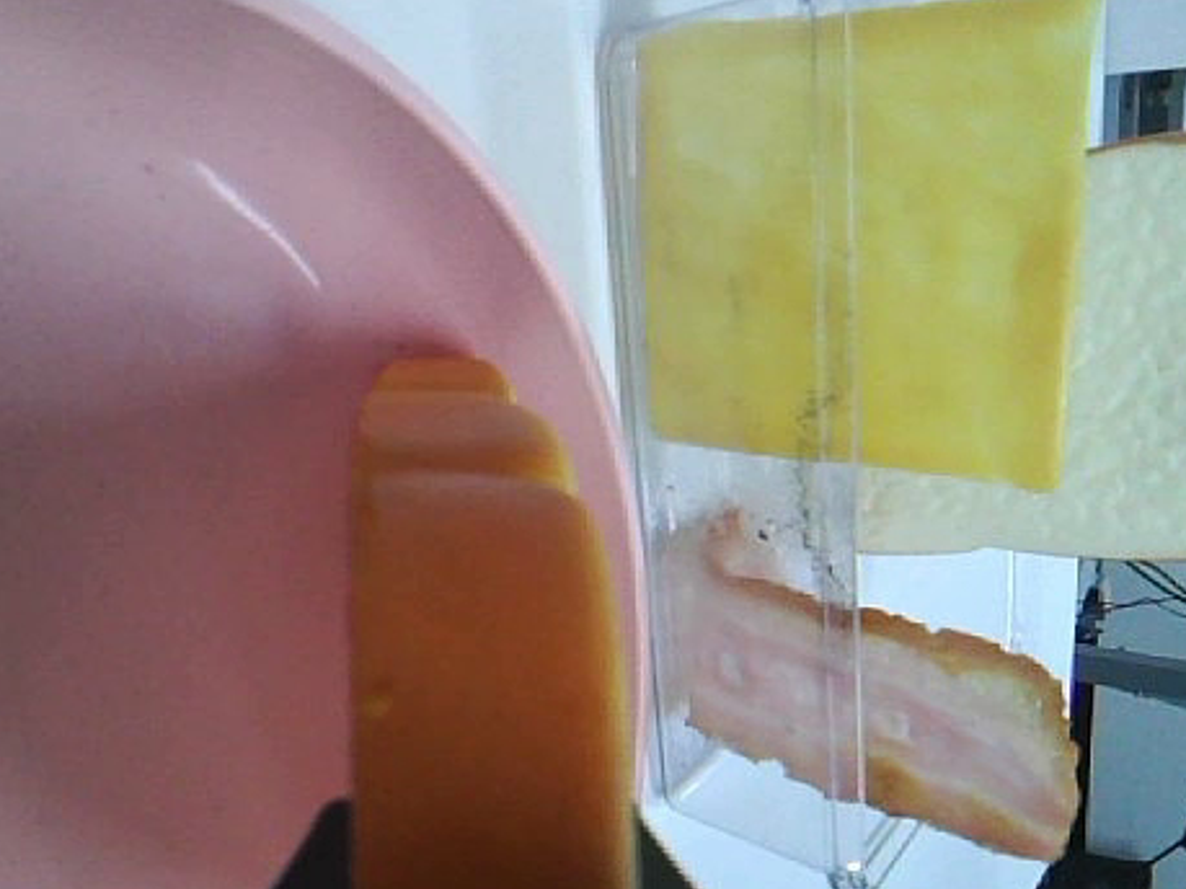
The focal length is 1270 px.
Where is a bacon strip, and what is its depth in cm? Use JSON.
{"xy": [972, 755], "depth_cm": 24.2}
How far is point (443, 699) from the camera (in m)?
0.085
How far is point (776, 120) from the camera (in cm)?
22.8
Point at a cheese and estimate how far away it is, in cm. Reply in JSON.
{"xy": [967, 133], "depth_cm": 20.8}
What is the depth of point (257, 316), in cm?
17.5
